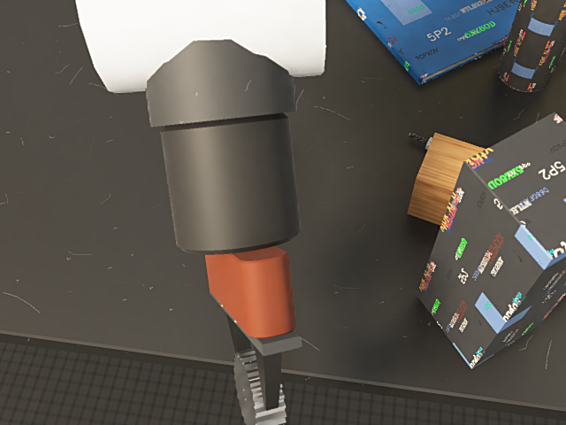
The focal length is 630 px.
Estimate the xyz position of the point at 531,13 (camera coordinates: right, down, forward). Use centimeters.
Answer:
(21.3, -17.0, 53.5)

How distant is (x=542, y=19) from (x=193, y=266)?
36.1cm

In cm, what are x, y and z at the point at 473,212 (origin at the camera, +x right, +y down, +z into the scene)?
(11.0, 0.0, 36.2)

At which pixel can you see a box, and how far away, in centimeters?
(521, 235), 32.8 centimeters

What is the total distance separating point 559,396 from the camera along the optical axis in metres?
0.464

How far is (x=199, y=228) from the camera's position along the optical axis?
0.324 metres

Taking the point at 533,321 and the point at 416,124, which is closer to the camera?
the point at 533,321

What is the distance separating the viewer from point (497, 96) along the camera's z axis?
0.609m

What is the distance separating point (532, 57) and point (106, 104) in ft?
1.324

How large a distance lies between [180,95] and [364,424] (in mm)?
902

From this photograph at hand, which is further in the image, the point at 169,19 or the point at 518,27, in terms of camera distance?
the point at 518,27

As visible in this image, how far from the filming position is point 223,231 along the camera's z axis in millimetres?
320

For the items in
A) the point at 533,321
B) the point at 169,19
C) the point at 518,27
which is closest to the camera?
the point at 169,19

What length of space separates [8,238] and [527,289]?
1.394 ft

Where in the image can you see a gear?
(254, 392)

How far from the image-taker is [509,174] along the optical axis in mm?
340

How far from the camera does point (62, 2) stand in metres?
0.700

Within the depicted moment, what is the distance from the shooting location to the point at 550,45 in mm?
552

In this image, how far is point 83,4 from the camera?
0.947 ft
